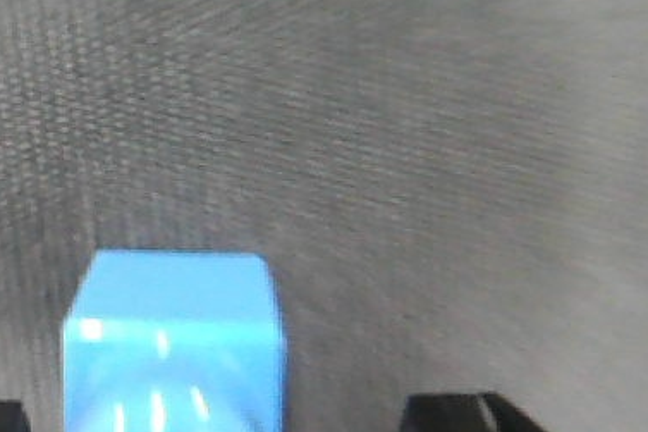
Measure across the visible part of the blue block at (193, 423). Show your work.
Actual size ~ 3.0 cm
Endpoints: (64, 421), (282, 426)
Apparent size = sqrt((282 - 64)**2 + (426 - 421)**2) = 218 px
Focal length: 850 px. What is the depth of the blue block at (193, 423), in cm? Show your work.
Depth = focal length * actual size / apparent size = 850 * 3.0 / 218 = 11.7 cm
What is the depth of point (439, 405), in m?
0.10
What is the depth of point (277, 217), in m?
0.16
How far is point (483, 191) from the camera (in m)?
0.15
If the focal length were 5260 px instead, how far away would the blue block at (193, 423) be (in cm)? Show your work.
Depth = focal length * actual size / apparent size = 5260 * 3.0 / 218 = 72.4 cm
